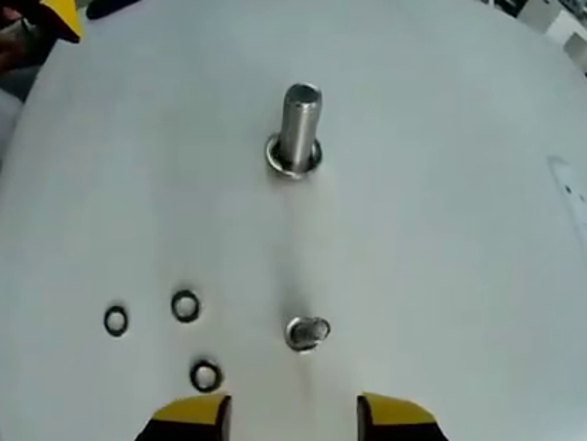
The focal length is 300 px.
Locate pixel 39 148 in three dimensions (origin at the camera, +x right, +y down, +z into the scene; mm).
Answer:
(-229, -77, 198)

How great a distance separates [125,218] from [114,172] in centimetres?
4.1

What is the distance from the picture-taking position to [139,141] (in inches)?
7.94

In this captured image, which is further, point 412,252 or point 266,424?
point 412,252

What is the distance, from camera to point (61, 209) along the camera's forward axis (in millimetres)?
175

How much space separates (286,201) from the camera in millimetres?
189

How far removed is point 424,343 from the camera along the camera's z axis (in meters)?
0.160

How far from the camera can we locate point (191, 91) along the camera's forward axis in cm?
22.5

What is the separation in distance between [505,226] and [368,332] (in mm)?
149

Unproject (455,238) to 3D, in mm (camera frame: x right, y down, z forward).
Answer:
(115, 9, 192)

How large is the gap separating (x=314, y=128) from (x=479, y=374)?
18.7 cm

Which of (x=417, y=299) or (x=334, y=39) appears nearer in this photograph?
(x=417, y=299)

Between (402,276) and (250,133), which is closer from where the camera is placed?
(402,276)

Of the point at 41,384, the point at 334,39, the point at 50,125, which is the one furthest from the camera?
the point at 334,39

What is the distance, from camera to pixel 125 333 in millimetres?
147

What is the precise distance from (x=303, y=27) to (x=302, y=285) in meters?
0.272

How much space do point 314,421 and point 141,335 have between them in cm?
11.1

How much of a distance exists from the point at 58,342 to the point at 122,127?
167mm

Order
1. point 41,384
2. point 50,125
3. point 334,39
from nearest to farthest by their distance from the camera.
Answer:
point 41,384 < point 50,125 < point 334,39

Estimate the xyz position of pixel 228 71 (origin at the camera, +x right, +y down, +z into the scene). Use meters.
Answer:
(-0.055, -0.132, 0.238)

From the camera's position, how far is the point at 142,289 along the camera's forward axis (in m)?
0.159

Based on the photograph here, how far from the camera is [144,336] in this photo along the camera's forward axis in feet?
0.485

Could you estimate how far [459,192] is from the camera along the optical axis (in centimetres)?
20.8
